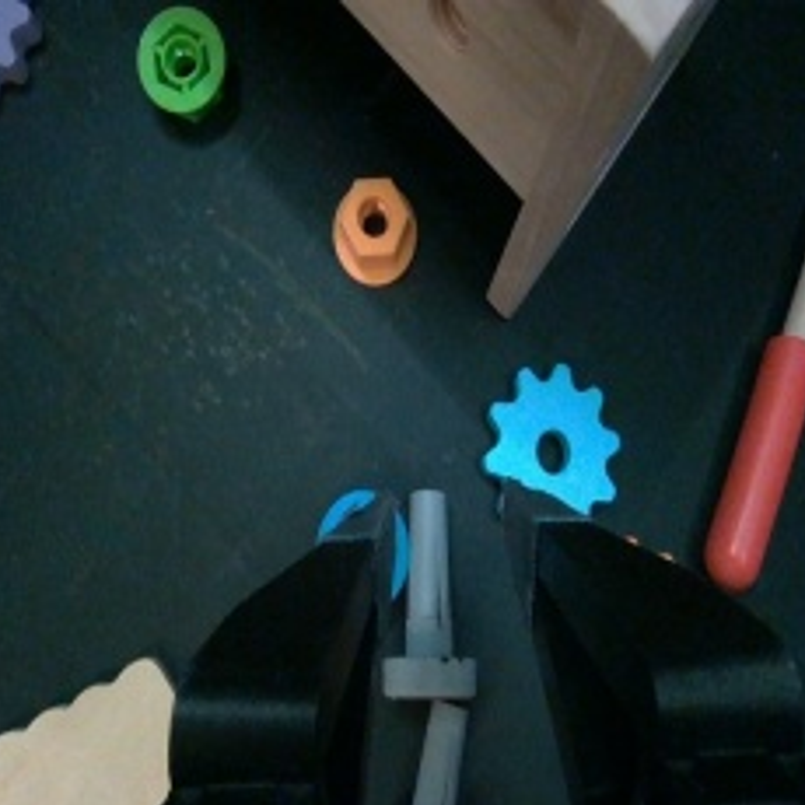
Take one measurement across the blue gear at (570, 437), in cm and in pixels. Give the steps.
Physical size ≈ 4.9 cm
Opposite edges: (495, 406), (612, 455)
Size in pixels = √((612 − 495)² + (455 − 406)²) = 127 px
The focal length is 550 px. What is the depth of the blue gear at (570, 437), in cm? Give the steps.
Distance from the camera = focal length × physical size / size in pixels = 550 × 4.9 / 127 = 21.2 cm
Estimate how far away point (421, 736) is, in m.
0.21
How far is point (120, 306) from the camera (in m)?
0.22
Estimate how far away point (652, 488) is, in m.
0.23
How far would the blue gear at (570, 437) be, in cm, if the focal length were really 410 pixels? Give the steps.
Distance from the camera = focal length × physical size / size in pixels = 410 × 4.9 / 127 = 15.8 cm
